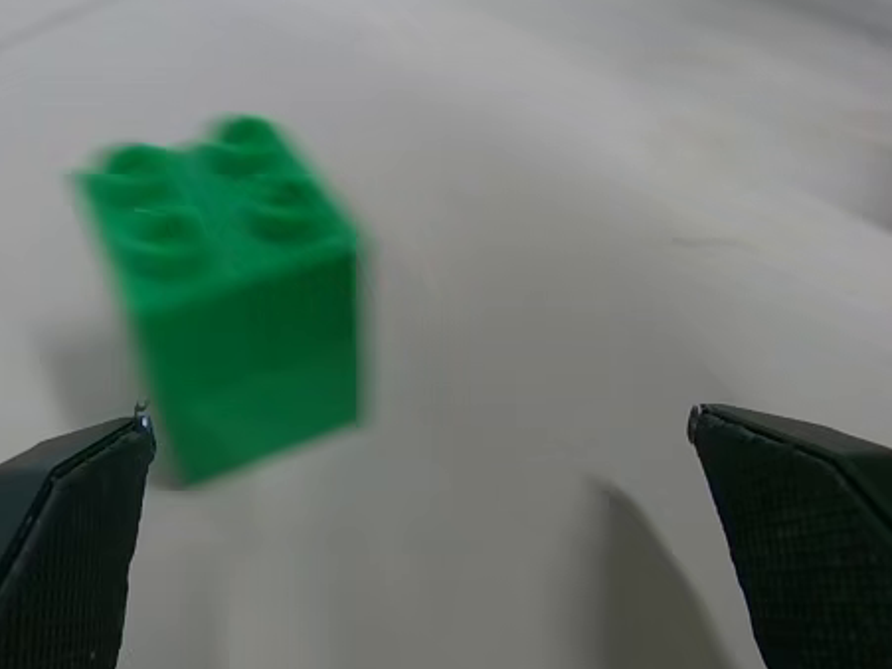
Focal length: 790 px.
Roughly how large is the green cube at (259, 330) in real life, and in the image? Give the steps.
Real span ~ 4.6 cm
Opposite edges: (195, 145), (298, 442)
Span in the image = sqrt((298 - 195)**2 + (442 - 145)**2) = 314 px
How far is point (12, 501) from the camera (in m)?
0.070
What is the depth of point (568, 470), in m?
0.120
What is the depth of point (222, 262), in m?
0.099
